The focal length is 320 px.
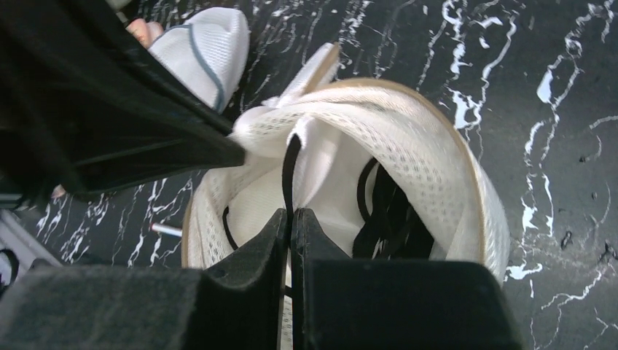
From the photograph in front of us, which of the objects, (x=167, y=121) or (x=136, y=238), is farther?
(x=136, y=238)

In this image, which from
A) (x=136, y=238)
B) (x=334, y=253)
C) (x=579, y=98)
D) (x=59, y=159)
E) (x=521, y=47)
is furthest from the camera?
(x=136, y=238)

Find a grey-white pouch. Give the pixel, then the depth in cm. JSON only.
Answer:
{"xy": [205, 47], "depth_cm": 34.4}

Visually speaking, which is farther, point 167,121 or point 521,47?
point 521,47

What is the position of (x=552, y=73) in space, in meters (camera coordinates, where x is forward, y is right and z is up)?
(0.238, 0.185, 0.080)

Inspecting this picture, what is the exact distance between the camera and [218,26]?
0.36 m

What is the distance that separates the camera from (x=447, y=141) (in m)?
0.14

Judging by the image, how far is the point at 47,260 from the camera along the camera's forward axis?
0.49 metres

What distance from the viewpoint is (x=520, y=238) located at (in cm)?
21.9

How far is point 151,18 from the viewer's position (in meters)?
0.54

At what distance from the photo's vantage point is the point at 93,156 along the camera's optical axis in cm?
13.7

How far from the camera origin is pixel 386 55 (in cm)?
30.8

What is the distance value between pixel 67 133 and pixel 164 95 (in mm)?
41

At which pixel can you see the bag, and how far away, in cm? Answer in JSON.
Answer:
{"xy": [431, 167], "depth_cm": 14.0}

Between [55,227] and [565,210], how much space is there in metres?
0.65

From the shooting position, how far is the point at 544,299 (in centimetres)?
20.5

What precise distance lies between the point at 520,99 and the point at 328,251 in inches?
9.25

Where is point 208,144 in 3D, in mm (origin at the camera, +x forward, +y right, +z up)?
(158, -51, 17)

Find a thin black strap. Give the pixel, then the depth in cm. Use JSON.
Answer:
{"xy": [290, 166], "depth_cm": 14.0}
